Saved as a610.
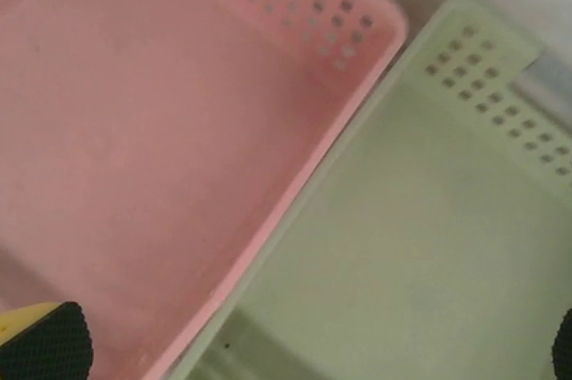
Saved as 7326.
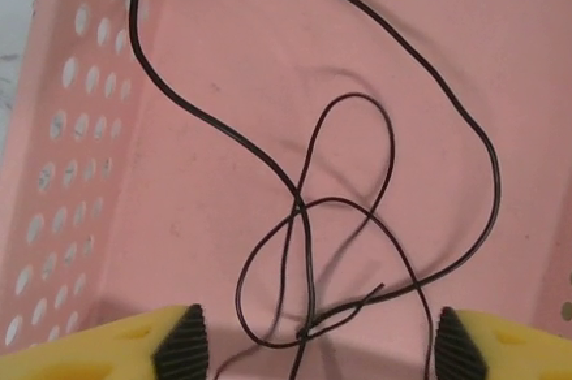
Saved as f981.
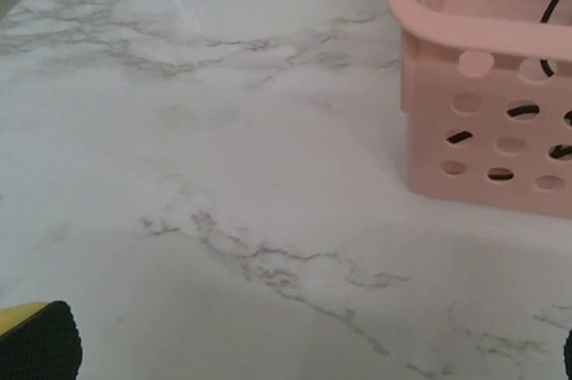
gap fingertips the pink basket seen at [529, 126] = 82 millimetres
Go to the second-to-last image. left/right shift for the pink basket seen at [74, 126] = 74 millimetres left
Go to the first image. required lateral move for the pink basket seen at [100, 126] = Left
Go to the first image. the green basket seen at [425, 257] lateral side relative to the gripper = Right
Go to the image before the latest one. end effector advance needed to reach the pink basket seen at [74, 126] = 68 millimetres
